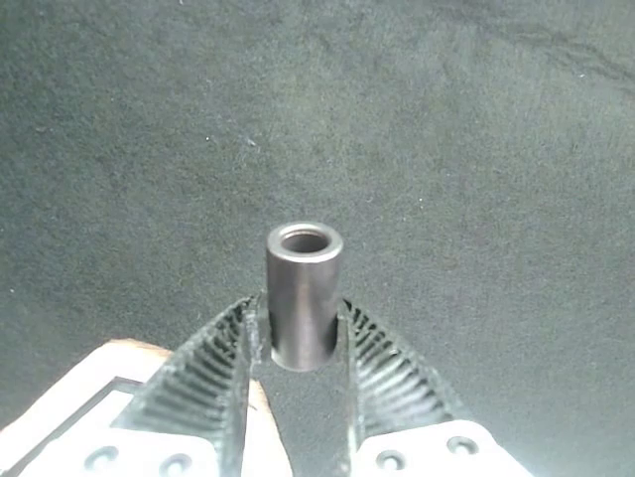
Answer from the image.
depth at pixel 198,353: 102 millimetres.
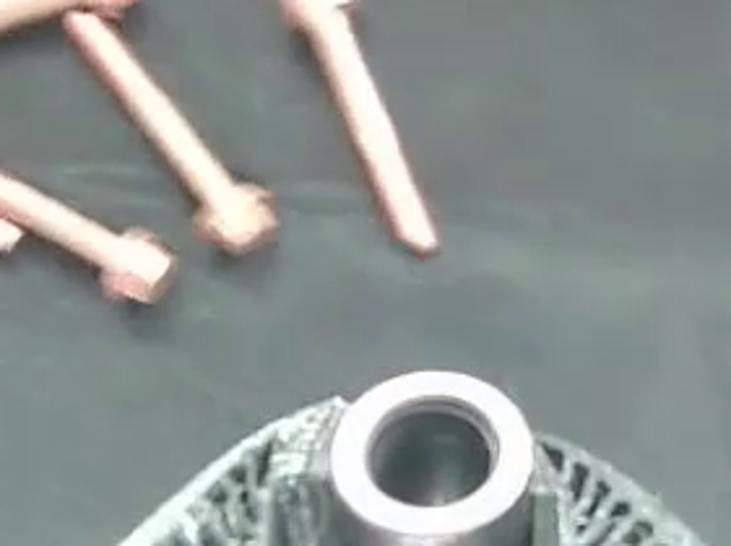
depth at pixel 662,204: 321 millimetres.
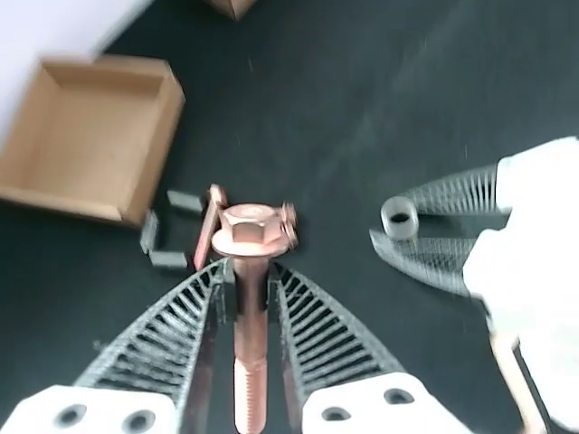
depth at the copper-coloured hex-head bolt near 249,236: 123 millimetres.
